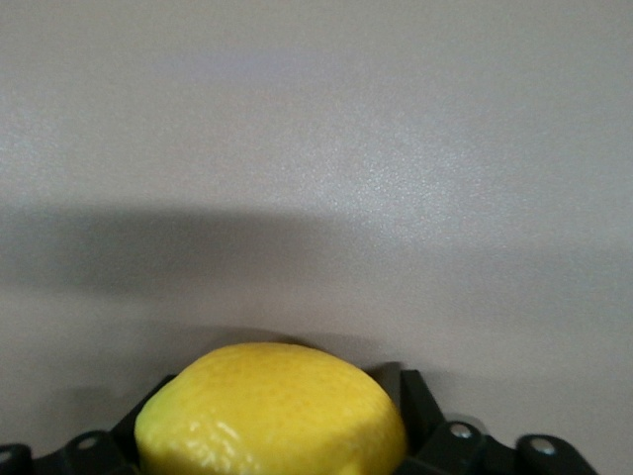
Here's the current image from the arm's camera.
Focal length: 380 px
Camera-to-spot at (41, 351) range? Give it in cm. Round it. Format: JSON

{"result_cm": 14}

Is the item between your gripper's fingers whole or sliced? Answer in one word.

Whole

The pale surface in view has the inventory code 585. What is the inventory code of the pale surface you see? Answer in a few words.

585

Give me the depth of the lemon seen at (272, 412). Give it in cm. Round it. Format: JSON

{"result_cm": 11}

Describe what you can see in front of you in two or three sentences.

A yellow lemon sits at the bottom of the view between the black fingers of my gripper. Behind it is a plain, pale greyish surface with soft shadows and a faint shiny patch of light. Nothing else is on the visible part of the surface.

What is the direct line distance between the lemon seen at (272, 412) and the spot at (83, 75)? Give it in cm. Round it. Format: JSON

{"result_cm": 13}

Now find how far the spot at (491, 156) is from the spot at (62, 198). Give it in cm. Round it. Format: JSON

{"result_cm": 16}

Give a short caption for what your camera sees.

Lemon between black gripper fingers

